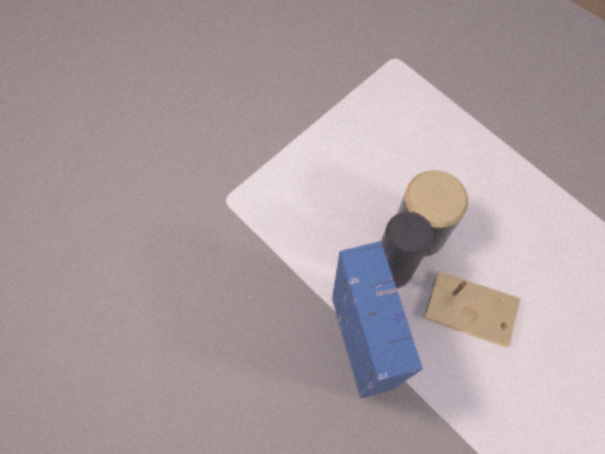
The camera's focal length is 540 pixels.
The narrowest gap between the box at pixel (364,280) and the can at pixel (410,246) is 2.1 centimeters.
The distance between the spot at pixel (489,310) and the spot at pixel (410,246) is 17.4 centimeters.
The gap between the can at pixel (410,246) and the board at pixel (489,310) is 3.0 centimeters.
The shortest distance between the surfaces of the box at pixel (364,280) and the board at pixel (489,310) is 6.3 centimeters.
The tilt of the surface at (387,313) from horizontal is 0°.
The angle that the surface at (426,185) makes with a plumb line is 90°.
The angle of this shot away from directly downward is 23°.
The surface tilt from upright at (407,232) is 90°.
